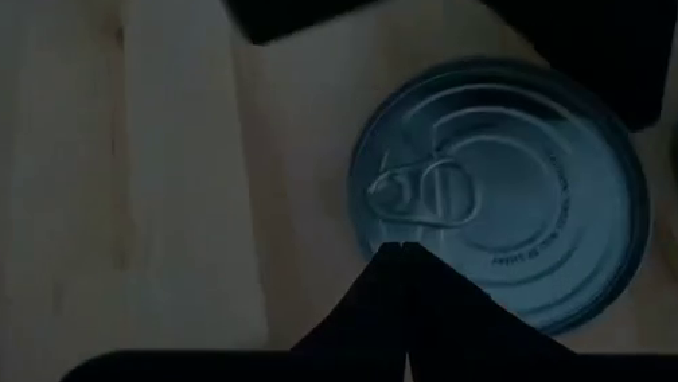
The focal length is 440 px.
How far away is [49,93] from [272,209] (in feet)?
0.36

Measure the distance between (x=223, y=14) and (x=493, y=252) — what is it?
0.15 meters

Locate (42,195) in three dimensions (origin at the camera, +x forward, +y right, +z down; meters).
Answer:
(0.170, -0.113, 0.002)

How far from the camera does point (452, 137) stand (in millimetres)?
145

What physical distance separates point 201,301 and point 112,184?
5.9cm

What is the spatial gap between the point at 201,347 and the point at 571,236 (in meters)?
0.13

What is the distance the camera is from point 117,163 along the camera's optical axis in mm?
172

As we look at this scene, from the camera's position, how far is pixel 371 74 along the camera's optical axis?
6.89 inches

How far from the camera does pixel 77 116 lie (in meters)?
0.18

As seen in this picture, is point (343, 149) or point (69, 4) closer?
point (343, 149)

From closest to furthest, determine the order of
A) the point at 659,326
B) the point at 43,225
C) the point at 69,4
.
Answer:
the point at 659,326, the point at 43,225, the point at 69,4

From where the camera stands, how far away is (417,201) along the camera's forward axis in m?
0.14

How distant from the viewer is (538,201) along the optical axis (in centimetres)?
13.8

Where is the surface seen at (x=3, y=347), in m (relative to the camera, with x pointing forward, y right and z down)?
(0.154, -0.114, 0.053)

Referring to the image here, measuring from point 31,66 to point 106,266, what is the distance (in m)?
0.10

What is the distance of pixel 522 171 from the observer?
0.458 ft

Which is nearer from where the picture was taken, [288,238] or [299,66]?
[288,238]

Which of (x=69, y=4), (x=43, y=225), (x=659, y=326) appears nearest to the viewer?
(x=659, y=326)

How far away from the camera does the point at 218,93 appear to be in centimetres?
17.8

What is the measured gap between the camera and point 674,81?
16.3 cm

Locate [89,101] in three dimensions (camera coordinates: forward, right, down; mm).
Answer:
(182, -102, -37)

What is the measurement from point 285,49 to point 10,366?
15.1cm

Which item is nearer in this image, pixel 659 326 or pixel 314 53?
pixel 659 326
